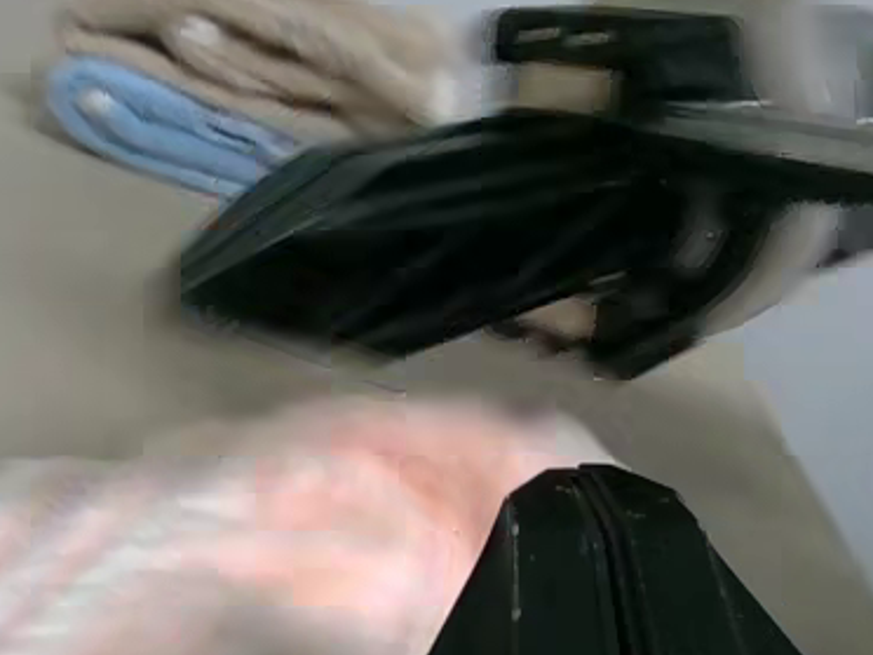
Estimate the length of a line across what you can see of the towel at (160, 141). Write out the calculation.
Actual span ~ 3.5 cm
Edge pixels: (149, 171), (180, 90)
Span in the image = sqrt((180 - 149)**2 + (171 - 90)**2) = 87 px
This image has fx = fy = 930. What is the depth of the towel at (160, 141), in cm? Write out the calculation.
Distance = focal length * actual span / span in the image = 930 * 3.5 / 87 = 37.4 cm
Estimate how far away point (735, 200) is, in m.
0.160
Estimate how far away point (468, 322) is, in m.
0.150
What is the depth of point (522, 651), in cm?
6.4
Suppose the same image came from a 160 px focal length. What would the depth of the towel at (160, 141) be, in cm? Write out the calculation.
Distance = focal length * actual span / span in the image = 160 * 3.5 / 87 = 6.4 cm
